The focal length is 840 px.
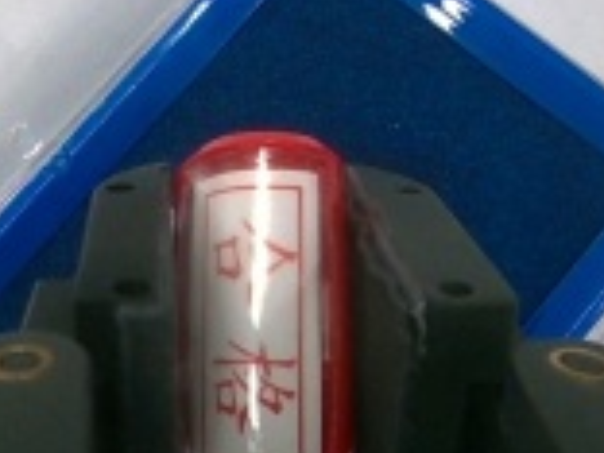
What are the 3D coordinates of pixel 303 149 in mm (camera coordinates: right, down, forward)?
(0, -10, 110)

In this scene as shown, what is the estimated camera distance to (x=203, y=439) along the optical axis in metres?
0.100

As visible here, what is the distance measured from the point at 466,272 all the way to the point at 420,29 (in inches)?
2.64

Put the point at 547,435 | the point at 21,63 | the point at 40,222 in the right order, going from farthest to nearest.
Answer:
the point at 21,63 → the point at 40,222 → the point at 547,435

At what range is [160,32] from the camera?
0.459 feet

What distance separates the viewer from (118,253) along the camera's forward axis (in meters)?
0.092

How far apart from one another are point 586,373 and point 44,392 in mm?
51

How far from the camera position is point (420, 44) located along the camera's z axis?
0.145 meters

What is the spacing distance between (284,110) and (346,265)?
0.040 meters

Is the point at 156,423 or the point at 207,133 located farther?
the point at 207,133

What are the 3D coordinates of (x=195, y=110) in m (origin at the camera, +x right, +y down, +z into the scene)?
(-0.018, -0.019, 0.139)

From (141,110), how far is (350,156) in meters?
0.035

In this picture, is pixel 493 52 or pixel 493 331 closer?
pixel 493 331

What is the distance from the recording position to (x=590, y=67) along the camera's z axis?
16.2 cm

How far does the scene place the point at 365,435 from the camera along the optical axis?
0.329 feet

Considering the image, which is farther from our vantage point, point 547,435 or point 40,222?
point 40,222

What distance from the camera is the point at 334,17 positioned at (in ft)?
0.477

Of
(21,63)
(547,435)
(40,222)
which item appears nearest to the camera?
(547,435)

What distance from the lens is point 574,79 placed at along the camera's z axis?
14.5 cm

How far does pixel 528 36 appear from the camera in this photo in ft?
0.481

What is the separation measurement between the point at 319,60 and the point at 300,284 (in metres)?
0.052

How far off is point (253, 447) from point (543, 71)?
0.268 feet

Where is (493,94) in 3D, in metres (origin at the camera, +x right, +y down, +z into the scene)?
(0.030, -0.021, 0.144)
